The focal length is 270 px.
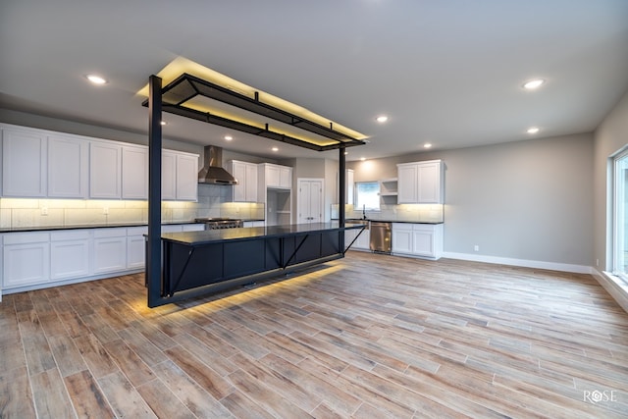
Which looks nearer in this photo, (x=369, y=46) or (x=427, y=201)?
(x=369, y=46)

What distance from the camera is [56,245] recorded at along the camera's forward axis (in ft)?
13.0

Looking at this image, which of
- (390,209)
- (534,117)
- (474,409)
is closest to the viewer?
(474,409)

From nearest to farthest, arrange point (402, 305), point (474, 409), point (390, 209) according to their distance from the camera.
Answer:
1. point (474, 409)
2. point (402, 305)
3. point (390, 209)

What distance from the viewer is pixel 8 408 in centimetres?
164

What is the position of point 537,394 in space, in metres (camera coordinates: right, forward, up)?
(1.48, 1.81, -1.23)

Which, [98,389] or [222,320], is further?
[222,320]

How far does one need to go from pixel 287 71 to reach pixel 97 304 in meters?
3.57

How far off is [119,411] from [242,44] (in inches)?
110

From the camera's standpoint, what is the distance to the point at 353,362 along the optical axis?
2.17 m

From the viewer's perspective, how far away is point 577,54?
2.48 meters

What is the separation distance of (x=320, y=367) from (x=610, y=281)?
14.7 feet

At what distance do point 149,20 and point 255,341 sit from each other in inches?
109

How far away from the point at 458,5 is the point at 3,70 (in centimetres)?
434

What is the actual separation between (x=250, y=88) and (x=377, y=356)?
3185 millimetres

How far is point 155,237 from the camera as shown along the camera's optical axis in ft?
9.96

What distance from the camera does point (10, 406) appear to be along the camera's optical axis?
166 centimetres

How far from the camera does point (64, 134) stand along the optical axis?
13.8 ft

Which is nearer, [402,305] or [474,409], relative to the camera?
[474,409]

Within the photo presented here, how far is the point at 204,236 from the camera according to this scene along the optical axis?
126 inches

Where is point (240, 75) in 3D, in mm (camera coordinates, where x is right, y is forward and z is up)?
(-788, 2934, 1448)

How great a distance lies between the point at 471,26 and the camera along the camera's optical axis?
2.11 m

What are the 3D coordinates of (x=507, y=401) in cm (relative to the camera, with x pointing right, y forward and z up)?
(124, 174, -123)
